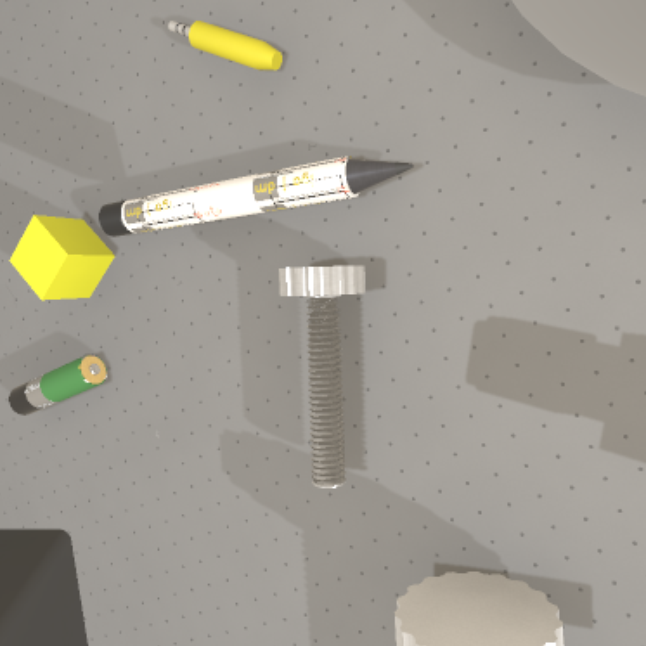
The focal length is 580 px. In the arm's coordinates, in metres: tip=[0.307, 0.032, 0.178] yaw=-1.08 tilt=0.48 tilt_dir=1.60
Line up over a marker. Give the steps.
Marker: at (248, 194)
Going straight down, the gripper lands at: (526, 403)
Gap right in the image ≈ -0.094 m
Gap up in the image ≈ 0.067 m
Image right, in the arm's axes = (cos(yaw), sin(yaw)) = (cos(-1.08), sin(-1.08)) = (0.471, -0.882)
Image up, in the arm's axes = (-sin(yaw), cos(yaw)) = (0.882, 0.471)
Move = gap right × image right + gap up × image up = -0.094 × (0.471, -0.882) + 0.067 × (0.882, 0.471) = (0.015, 0.114) m
Goal = tip + move = (0.307, 0.032) + (0.015, 0.114) = (0.322, 0.146) m
Length of the move = √(0.015² + 0.114²) = 0.115 m
Lined up before moving (within 0.02 m)? 0.115 ≥ 0.02, so no
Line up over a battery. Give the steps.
Battery: at (58, 385)
Going straight down, the gripper lands at: (526, 403)
Gap right in the image ≈ -0.193 m
Gap up in the image ≈ -0.009 m, ignoring height (the point only appears above the landing spot because of the viewpoint)
Image right, in the arm's axes = (cos(yaw), sin(yaw)) = (cos(-1.08), sin(-1.08)) = (0.471, -0.882)
Image up, in the arm's axes = (-sin(yaw), cos(yaw)) = (0.882, 0.471)
Move = gap right × image right + gap up × image up = -0.193 × (0.471, -0.882) + (-0.009) × (0.882, 0.471) = (-0.099, 0.166) m
Goal = tip + move = (0.307, 0.032) + (-0.099, 0.166) = (0.208, 0.198) m
Length of the move = √((-0.099)² + 0.166²) = 0.193 m
Lined up before moving (within 0.02 m)? 0.193 ≥ 0.02, so no
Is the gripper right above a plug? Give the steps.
Plug: at (231, 45)
Going straight down, the gripper lands at: (526, 403)
Gap right in the image ≈ -0.104 m
Gap up in the image ≈ 0.121 m
Image right, in the arm's axes = (cos(yaw), sin(yaw)) = (cos(-1.08), sin(-1.08)) = (0.471, -0.882)
Image up, in the arm's axes = (-sin(yaw), cos(yaw)) = (0.882, 0.471)
Move = gap right × image right + gap up × image up = -0.104 × (0.471, -0.882) + 0.121 × (0.882, 0.471) = (0.058, 0.149) m
Goal = tip + move = (0.307, 0.032) + (0.058, 0.149) = (0.365, 0.181) m
Length of the move = √(0.058² + 0.149²) = 0.160 m
Lined up (within 0.02 m)? 0.160 ≥ 0.02, so no
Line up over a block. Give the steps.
Block: at (61, 257)
Going straight down, the gripper lands at: (526, 403)
Gap right in the image ≈ -0.176 m
Gap up in the image ≈ 0.046 m
Image right, in the arm's axes = (cos(yaw), sin(yaw)) = (cos(-1.08), sin(-1.08)) = (0.471, -0.882)
Image up, in the arm's axes = (-sin(yaw), cos(yaw)) = (0.882, 0.471)
Move = gap right × image right + gap up × image up = -0.176 × (0.471, -0.882) + 0.046 × (0.882, 0.471) = (-0.042, 0.177) m
Goal = tip + move = (0.307, 0.032) + (-0.042, 0.177) = (0.265, 0.209) m
Length of the move = √((-0.042)² + 0.177²) = 0.182 m
Lined up before moving (within 0.02 m)? 0.182 ≥ 0.02, so no
